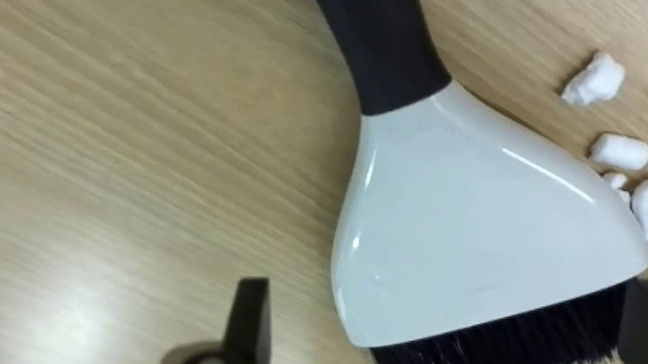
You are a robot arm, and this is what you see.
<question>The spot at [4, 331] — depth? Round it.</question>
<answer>35 cm</answer>
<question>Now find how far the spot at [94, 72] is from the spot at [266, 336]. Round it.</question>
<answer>18 cm</answer>
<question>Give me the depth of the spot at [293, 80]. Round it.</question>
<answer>27 cm</answer>
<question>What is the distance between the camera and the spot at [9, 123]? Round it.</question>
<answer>29 cm</answer>
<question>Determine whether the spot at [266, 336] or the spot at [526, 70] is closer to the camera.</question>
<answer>the spot at [266, 336]</answer>
